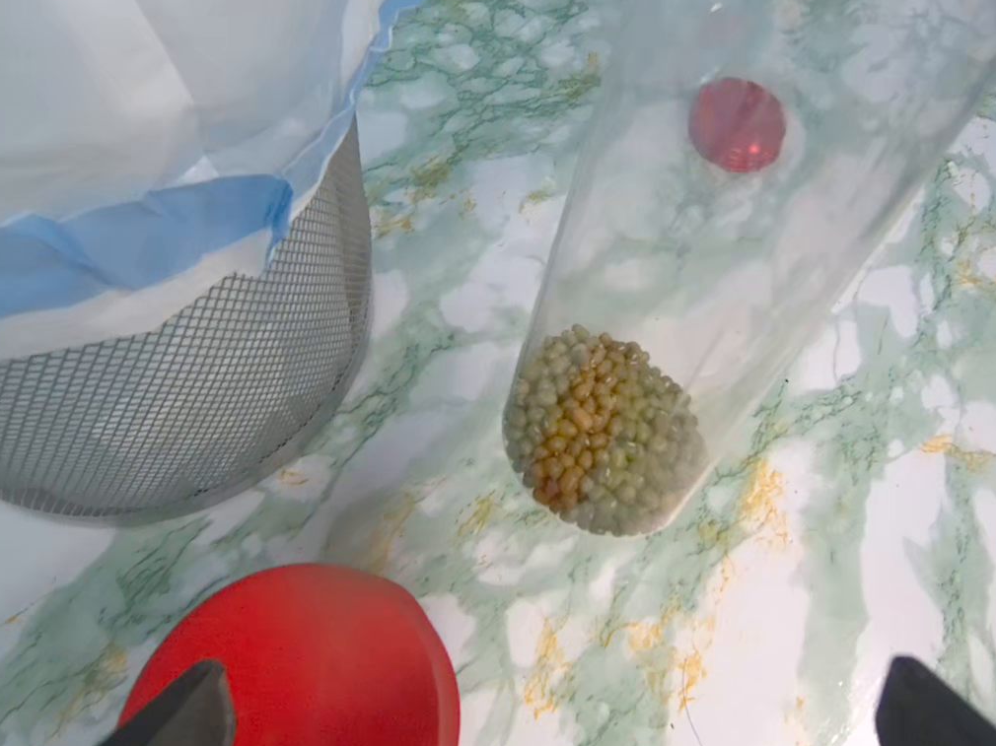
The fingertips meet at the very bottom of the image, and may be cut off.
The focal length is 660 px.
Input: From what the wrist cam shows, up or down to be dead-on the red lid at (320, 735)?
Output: Down
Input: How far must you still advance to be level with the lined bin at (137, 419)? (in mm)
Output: Around 107 mm
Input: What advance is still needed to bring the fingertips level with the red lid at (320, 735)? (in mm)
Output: Around 24 mm
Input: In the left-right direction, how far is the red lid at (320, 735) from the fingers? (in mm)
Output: Left 46 mm
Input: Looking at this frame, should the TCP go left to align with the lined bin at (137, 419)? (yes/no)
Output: Yes
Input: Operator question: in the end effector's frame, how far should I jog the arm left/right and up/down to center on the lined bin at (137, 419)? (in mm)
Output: Left 125 mm / down 30 mm
